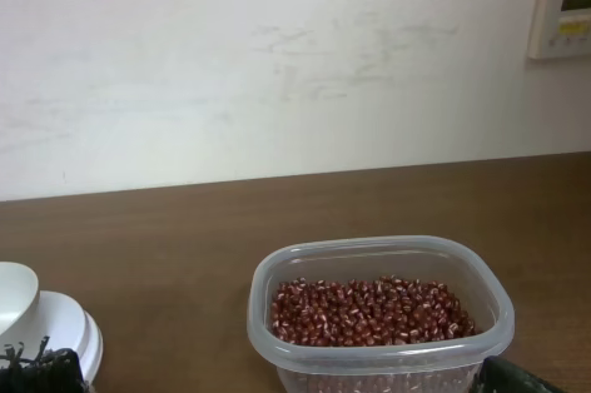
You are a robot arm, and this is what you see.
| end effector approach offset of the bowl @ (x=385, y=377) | 10.6 centimeters |
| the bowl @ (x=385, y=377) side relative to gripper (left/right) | right |
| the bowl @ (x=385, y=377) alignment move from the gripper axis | right: 5.8 centimeters; down: 10.7 centimeters |
